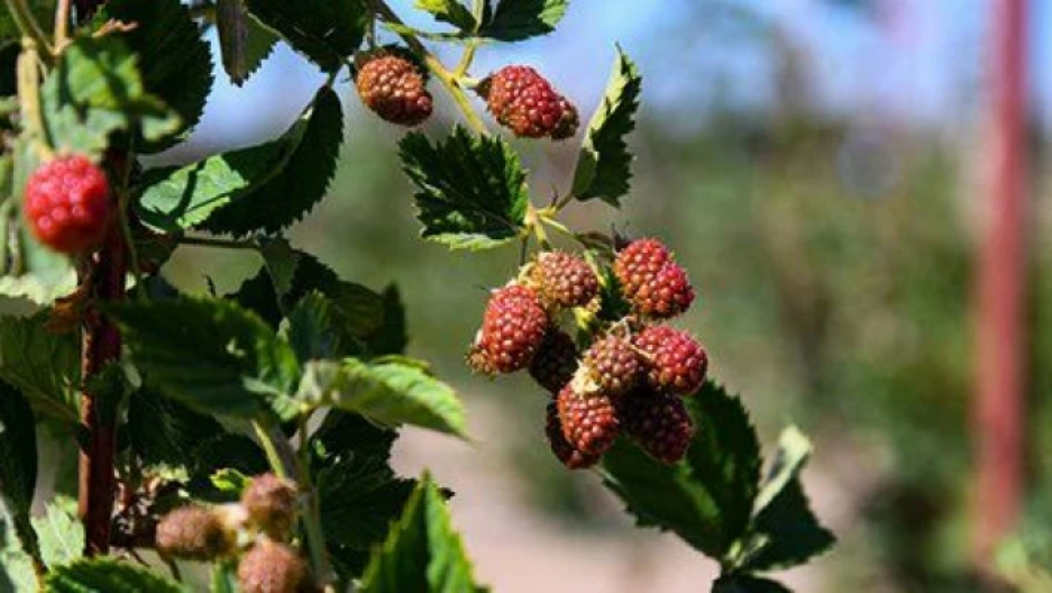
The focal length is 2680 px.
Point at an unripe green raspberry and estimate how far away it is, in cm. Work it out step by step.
Pixel: (193, 534)
Edges: (158, 531), (234, 538)
Span in pixels = √((234 - 158)² + (538 - 531)²) = 76 px
Physical span ≈ 1.7 cm
Depth = focal length × physical span / span in pixels = 2680 × 1.7 / 76 = 59.9 cm
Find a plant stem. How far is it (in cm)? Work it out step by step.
Pixel: (89, 403)
Edges: (92, 552), (113, 150)
Span in pixels = √((113 - 92)² + (552 - 150)²) = 403 px
Physical span ≈ 10.4 cm
Depth = focal length × physical span / span in pixels = 2680 × 10.4 / 403 = 69.2 cm
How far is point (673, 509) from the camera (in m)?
0.83
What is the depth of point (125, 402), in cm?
69.5
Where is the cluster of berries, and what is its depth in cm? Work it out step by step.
Pixel: (611, 358)
Edges: (510, 284), (691, 424)
Span in pixels = √((691 - 510)² + (424 - 284)²) = 229 px
Physical span ≈ 5.7 cm
Depth = focal length × physical span / span in pixels = 2680 × 5.7 / 229 = 66.7 cm
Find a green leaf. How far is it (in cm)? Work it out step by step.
Pixel: (250, 179)
Edges: (146, 222), (342, 138)
Span in pixels = √((342 - 146)² + (222 - 138)²) = 213 px
Physical span ≈ 5.5 cm
Depth = focal length × physical span / span in pixels = 2680 × 5.5 / 213 = 69.2 cm
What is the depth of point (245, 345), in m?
0.59
